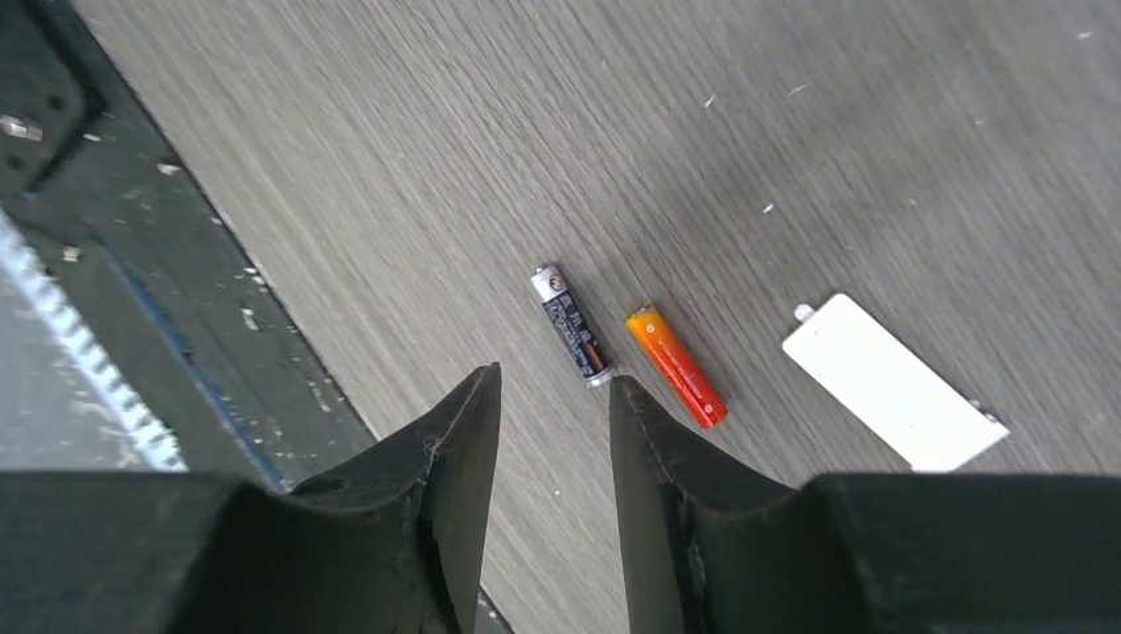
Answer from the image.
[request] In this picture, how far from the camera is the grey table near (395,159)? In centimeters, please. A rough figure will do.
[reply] 20 centimeters.
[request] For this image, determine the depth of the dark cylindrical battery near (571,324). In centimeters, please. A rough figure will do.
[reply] About 18 centimeters from the camera.
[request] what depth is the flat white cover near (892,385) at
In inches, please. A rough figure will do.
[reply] I'd say 6 inches.
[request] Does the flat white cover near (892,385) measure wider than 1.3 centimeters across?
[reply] Yep
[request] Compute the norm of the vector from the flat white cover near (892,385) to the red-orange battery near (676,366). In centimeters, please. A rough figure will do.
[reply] About 6 centimeters, straight-line.
